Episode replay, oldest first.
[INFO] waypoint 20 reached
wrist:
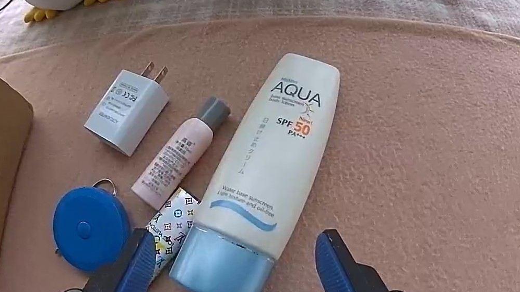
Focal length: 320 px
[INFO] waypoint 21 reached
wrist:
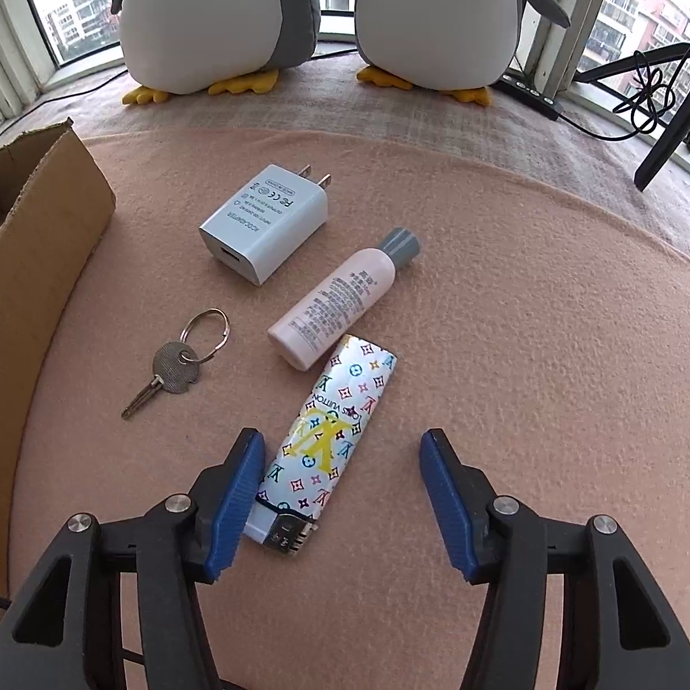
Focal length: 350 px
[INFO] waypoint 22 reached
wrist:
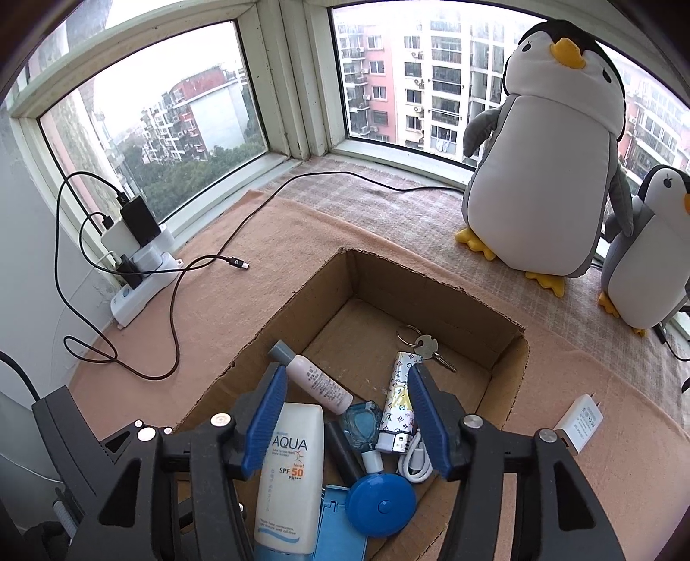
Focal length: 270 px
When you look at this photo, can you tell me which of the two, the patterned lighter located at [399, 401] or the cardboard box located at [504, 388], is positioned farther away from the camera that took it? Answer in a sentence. In terms of distance to the camera, between the patterned lighter located at [399, 401] and the cardboard box located at [504, 388] the larger belongs to the patterned lighter.
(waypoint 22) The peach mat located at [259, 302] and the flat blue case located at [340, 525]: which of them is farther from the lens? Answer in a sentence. Measured from the camera, the farther of the peach mat located at [259, 302] and the flat blue case located at [340, 525] is the peach mat.
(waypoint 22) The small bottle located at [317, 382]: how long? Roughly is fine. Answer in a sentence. The object referred to as the small bottle located at [317, 382] is roughly 0.07 metres long.
